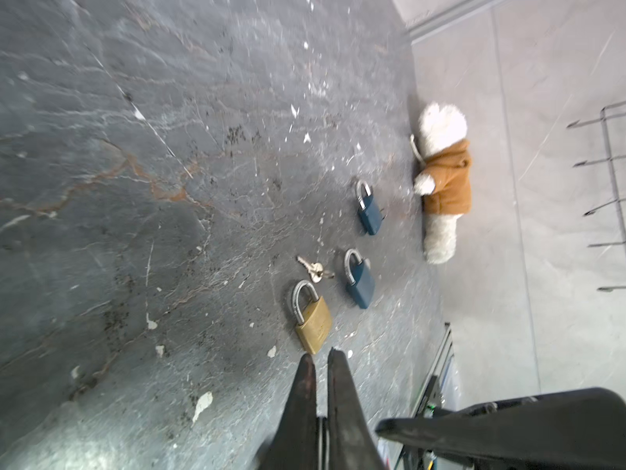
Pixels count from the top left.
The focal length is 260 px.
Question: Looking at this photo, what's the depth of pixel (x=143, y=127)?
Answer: 13.1 cm.

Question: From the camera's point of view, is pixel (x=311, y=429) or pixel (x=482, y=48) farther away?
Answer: Pixel (x=482, y=48).

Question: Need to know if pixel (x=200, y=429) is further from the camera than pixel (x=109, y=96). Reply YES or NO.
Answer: YES.

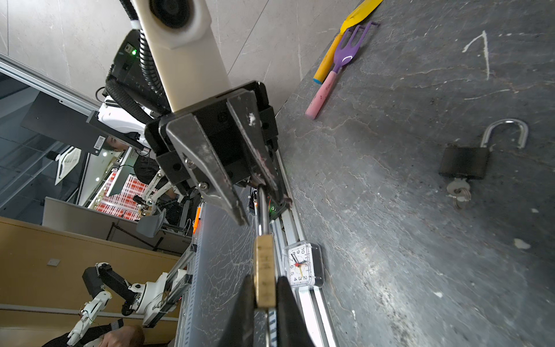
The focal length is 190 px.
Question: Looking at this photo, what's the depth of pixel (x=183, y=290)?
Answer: 68.1 cm.

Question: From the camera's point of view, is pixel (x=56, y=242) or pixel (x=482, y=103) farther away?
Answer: Pixel (x=56, y=242).

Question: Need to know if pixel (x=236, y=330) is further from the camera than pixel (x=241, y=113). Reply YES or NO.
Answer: NO.

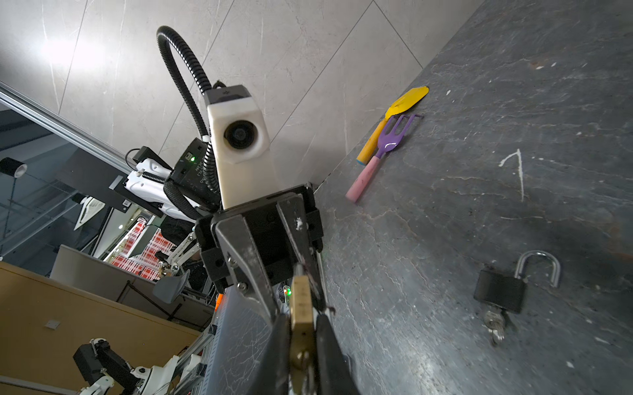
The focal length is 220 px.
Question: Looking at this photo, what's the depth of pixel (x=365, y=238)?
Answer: 39.6 cm.

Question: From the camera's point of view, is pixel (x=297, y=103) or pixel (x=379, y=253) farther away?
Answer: Pixel (x=297, y=103).

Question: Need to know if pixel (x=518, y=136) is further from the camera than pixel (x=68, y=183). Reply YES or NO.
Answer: NO.

